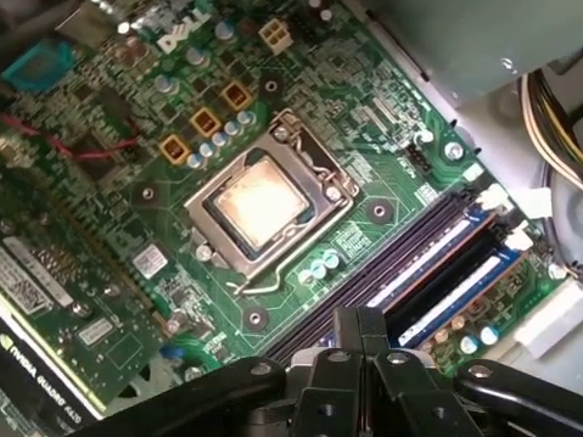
<question>From what you can see, is the processor socket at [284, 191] too wide to fit between fingers opened to 5cm?</question>
<answer>yes</answer>
<question>Going from the processor socket at [284, 191] to the motherboard at [213, 167], what are the camera-frame left/right, up/down and forward/back distances? A rough figure will do.</question>
<answer>left 3cm, up 1cm, forward 0cm</answer>
